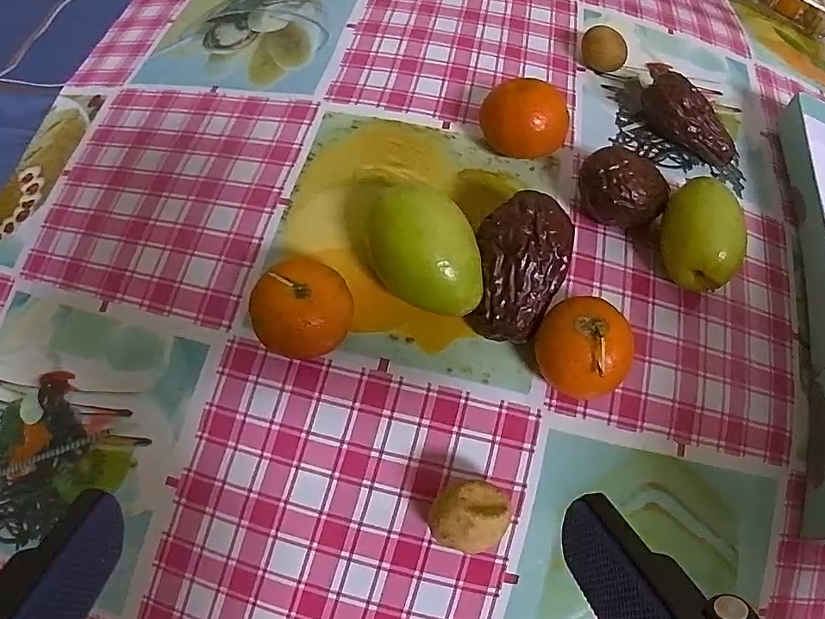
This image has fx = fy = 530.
### Tell me whether the small round tan fruit @ 604,47 is left or right of the green fruit @ 422,246 in the image.
right

### Measured from the camera's view, what's the offset of the green fruit @ 422,246 from the orange @ 523,118 in left/right, up/down and forward/back? Use centimetres. Positive means right and up and forward.
[-4.7, -5.9, -2.0]

### From the green fruit @ 422,246, is the small round tan fruit @ 604,47 down or up in the frame?
up

### Is the green fruit @ 422,246 narrow enough for a 8.4 cm grip?
yes

